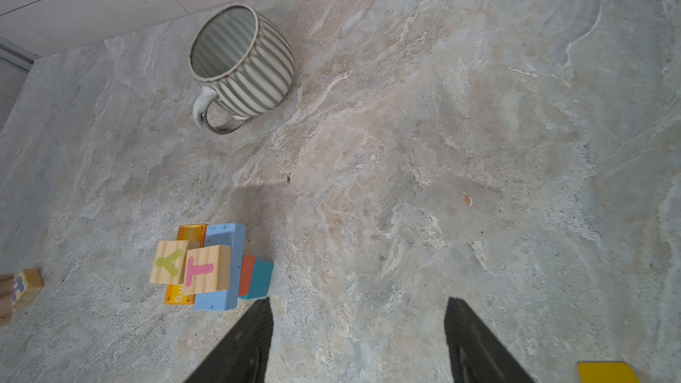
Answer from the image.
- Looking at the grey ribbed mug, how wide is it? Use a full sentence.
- The true width of the grey ribbed mug is 9.4 centimeters.
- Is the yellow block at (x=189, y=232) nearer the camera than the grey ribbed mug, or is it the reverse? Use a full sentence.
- Of the yellow block at (x=189, y=232) and the grey ribbed mug, the shallower in depth is the yellow block.
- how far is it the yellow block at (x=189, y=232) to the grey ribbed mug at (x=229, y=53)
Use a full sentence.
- The 3D distance between the yellow block at (x=189, y=232) and the grey ribbed mug at (x=229, y=53) comes to 18.6 centimeters.
